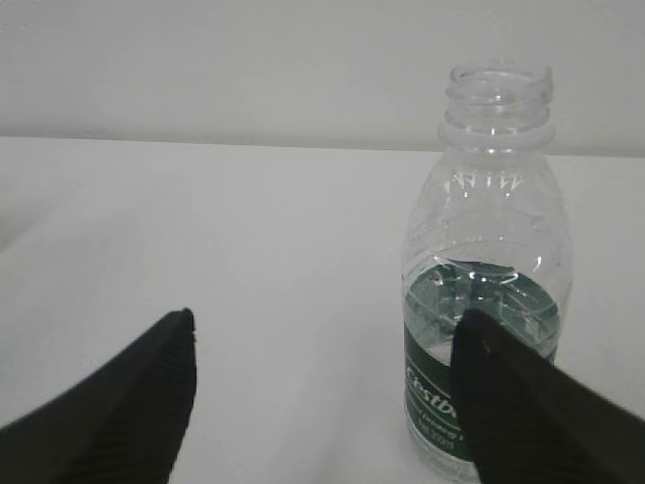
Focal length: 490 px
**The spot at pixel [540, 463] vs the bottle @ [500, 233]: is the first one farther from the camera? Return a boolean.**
False

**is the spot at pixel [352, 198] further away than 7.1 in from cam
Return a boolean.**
True

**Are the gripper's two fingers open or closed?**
The gripper is open.

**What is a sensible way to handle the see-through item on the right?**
Squeeze gently and keep it upright.

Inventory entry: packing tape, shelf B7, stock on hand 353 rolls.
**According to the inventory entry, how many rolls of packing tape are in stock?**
There are 353 rolls in stock.

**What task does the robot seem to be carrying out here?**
It seems to be reaching for a clear plastic bottle with a green label.

